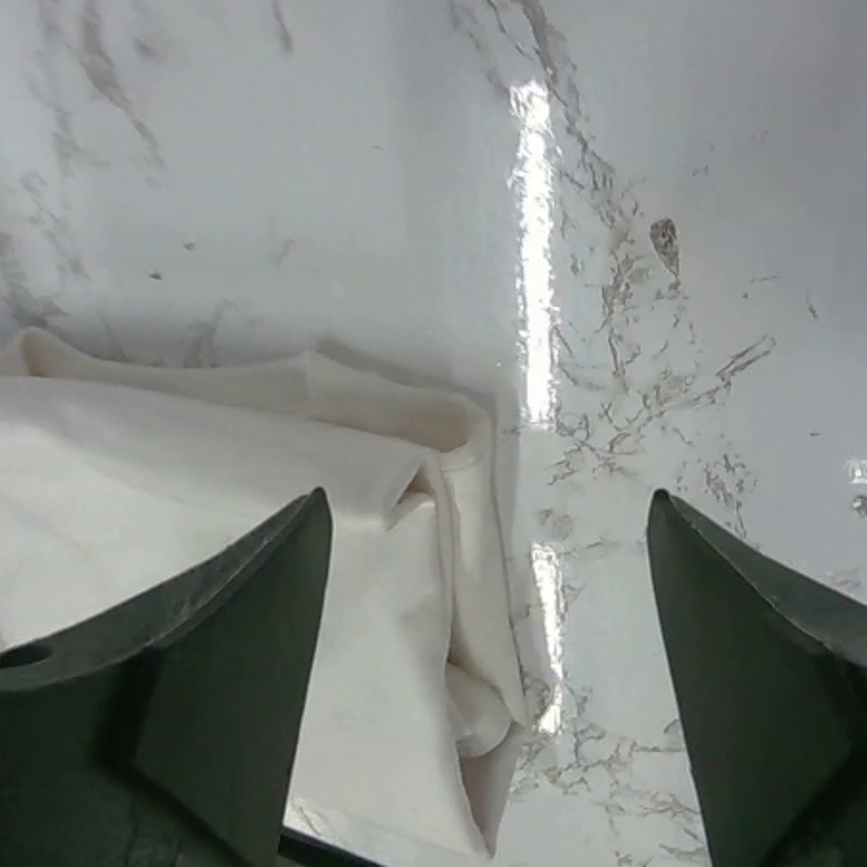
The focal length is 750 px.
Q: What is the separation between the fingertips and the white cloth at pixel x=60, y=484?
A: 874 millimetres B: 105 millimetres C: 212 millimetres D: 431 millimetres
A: C
